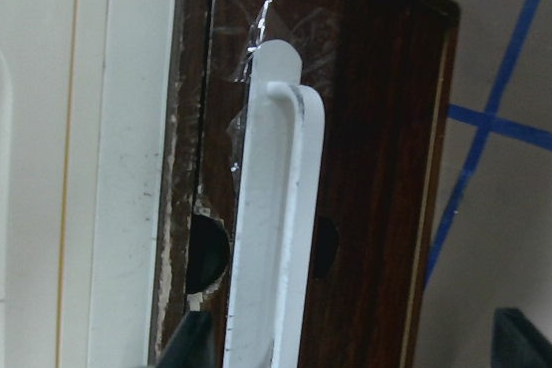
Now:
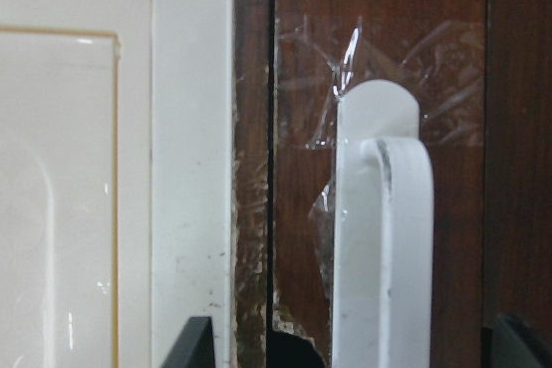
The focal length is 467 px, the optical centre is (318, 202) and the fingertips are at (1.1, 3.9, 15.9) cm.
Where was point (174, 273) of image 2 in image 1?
[118, 168]
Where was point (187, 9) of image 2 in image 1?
out of view
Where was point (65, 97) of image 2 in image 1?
[32, 4]
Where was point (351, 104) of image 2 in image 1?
[263, 54]
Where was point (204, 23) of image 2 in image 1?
out of view
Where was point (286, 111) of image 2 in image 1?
[217, 49]
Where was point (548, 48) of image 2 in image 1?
[369, 39]
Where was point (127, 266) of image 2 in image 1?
[77, 158]
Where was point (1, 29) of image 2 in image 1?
out of view
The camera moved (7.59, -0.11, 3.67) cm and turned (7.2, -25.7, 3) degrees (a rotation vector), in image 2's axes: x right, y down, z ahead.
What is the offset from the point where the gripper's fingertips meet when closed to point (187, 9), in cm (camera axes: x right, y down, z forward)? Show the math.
In image 1: out of view, so can't triangulate
Depth by eye ≈ 16.7 cm
Right of the camera = (x - centre x) × depth / focal length = (187 - 318) × 16.7 / 467 = -4.7 cm
Down from the camera = (y - centre y) × depth / focal length = (9 - 202) × 16.7 / 467 = -6.9 cm
Offset = (right, down, depth) - fingertips = (-4.7, -6.9, 16.7) - (1.1, 3.9, 15.9) = (-5.8, -10.8, 0.8) cm
Would the fingertips close on that exact spot? no
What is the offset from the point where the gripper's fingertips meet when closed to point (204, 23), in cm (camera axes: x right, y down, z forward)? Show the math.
In image 1: out of view, so can't triangulate
Depth by eye ≈ 16.7 cm
Right of the camera = (x - centre x) × depth / focal length = (204 - 318) × 16.7 / 467 = -4.1 cm
Down from the camera = (y - centre y) × depth / focal length = (23 - 202) × 16.7 / 467 = -6.4 cm
Offset = (right, down, depth) - fingertips = (-4.1, -6.4, 16.7) - (1.1, 3.9, 15.9) = (-5.2, -10.3, 0.8) cm
Would the fingertips close on that exact spot? no
